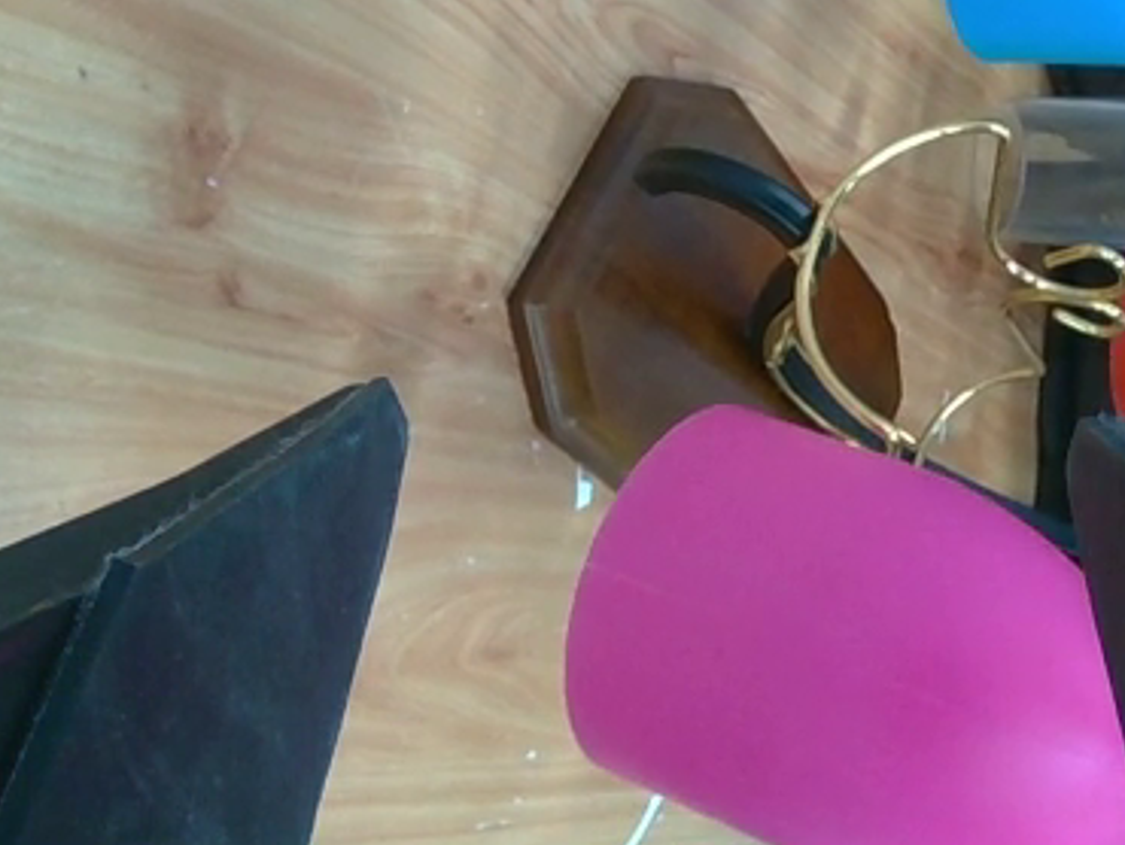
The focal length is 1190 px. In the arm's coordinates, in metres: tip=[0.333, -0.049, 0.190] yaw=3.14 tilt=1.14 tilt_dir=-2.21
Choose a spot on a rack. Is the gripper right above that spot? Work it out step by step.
Rack: pixel (655, 275)
Spot straight below the gripper: (82, 312)
Gap right in the picture ~ 0.171 m
Gap up in the picture ~ 0.004 m
Picture right, in the arm's axes = (cos(yaw), sin(yaw)) = (cos(3.14), sin(3.14)) = (-1.000, 0.002)
Picture up, in the arm's axes = (-sin(yaw), cos(yaw)) = (-0.002, -1.000)
Move = gap right * picture right + gap up * picture up = 0.171 * (-1.000, 0.002) + 0.004 * (-0.002, -1.000) = (-0.171, -0.004) m
Target = tip + move = (0.333, -0.049) + (-0.171, -0.004) = (0.162, -0.053) m
Length of the move = sqrt((-0.171)**2 + (-0.004)**2) = 0.171 m
Lined up (within 0.02 m)? 0.171 >= 0.02, so no
